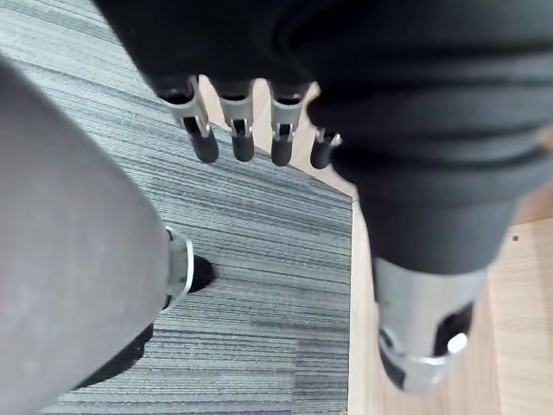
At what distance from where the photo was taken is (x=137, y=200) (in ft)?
0.298

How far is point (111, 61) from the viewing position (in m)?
0.501

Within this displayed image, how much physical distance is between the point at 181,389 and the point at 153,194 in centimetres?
32.3

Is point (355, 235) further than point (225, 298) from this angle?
Yes

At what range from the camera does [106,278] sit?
76 mm

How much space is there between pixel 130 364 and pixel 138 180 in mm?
366

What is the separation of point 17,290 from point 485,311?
759mm

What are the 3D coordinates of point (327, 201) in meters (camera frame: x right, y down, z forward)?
(0.102, -0.031, 0.604)

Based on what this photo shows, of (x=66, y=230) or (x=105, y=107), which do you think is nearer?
(x=66, y=230)

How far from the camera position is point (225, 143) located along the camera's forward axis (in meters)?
0.543

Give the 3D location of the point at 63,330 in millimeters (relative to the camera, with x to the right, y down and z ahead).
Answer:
(-57, 30, 67)

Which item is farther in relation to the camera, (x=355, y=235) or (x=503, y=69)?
(x=355, y=235)

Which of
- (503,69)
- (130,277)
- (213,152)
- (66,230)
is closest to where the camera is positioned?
(503,69)

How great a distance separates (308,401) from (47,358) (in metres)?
0.520

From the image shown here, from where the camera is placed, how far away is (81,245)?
0.067 meters

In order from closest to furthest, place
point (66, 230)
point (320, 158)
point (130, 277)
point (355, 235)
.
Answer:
point (66, 230), point (130, 277), point (320, 158), point (355, 235)

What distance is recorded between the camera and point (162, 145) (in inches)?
19.47

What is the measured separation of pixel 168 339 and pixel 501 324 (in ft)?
2.214

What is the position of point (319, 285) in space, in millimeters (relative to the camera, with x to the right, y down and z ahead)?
(75, 149, 540)

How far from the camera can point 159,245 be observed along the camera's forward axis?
10.4 centimetres

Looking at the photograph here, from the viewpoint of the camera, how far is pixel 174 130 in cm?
51.1

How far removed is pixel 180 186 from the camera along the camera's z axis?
487 mm

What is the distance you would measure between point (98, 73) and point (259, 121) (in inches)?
12.90
